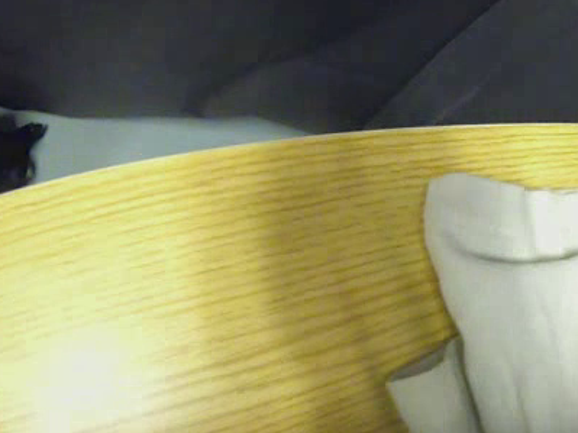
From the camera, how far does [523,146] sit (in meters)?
0.206

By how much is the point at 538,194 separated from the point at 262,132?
0.456m

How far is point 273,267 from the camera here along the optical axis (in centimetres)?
16.5

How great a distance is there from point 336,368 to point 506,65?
442mm

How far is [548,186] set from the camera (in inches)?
7.92

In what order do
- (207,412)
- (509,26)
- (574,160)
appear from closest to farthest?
(207,412)
(574,160)
(509,26)

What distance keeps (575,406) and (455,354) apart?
0.062 m

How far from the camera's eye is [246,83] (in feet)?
1.818

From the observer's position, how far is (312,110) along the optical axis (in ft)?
1.931

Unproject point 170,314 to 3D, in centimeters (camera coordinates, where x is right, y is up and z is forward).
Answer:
(-4.3, -3.4, 15.3)

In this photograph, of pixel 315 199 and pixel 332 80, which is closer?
pixel 315 199

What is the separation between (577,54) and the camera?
394 mm

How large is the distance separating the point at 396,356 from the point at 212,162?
0.347 feet

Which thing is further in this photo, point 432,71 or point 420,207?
point 432,71

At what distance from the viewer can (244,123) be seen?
1.986ft

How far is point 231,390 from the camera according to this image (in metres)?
0.149

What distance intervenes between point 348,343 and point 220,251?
2.29 inches

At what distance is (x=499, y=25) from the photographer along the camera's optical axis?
429mm

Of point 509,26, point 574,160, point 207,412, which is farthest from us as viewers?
point 509,26

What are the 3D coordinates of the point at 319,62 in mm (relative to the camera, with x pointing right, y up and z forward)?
(19, 198, 522)

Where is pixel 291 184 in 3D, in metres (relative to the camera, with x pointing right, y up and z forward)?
(0.001, 0.013, 0.177)

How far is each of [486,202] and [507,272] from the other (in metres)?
0.036
